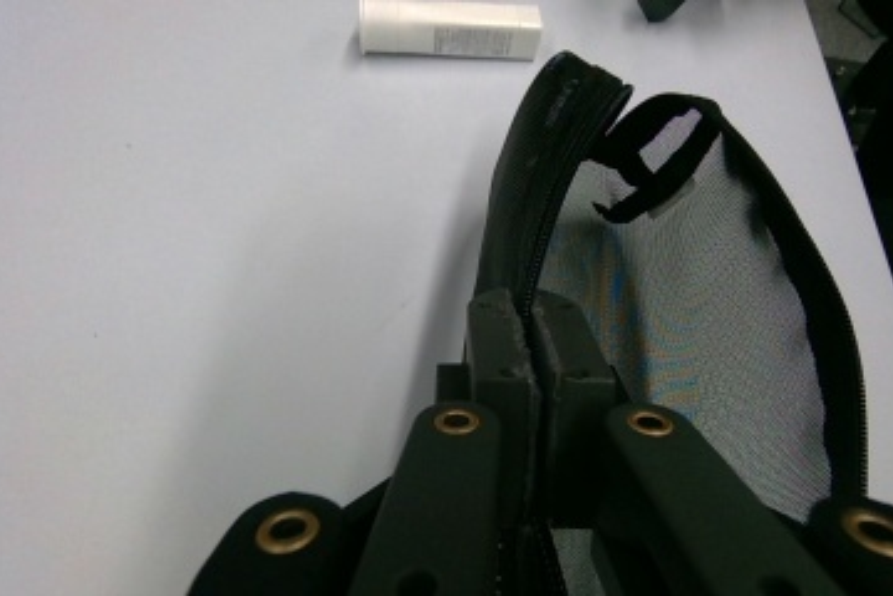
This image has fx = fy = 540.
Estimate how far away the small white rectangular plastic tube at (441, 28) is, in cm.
26.1
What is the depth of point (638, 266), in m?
0.23
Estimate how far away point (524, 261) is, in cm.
12.1
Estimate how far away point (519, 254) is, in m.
0.12
